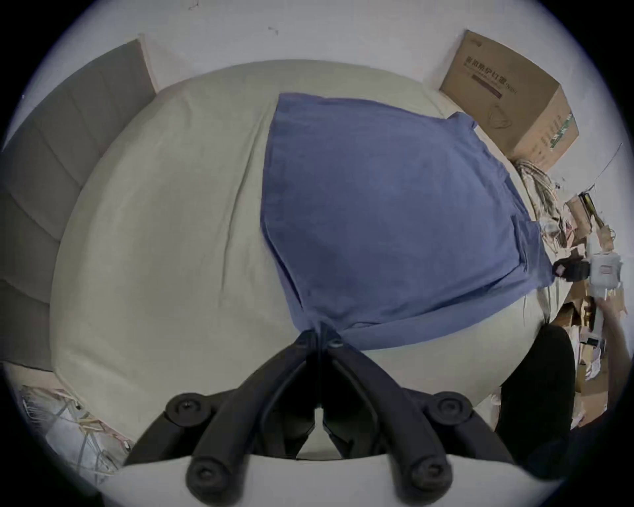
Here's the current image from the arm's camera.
[request] Determine whether the point at (321, 201) is located at a distance greater than 40cm from the camera.
A. No
B. Yes
[reply] A
[request] Which one is deeper in the image, the point at (211, 374) or the point at (200, 248)?
A. the point at (200, 248)
B. the point at (211, 374)
[reply] A
[request] Report the point-to-point distance between the point at (188, 144) and the point at (200, 248).
A. 11.0cm
B. 22.8cm
C. 47.3cm
[reply] B
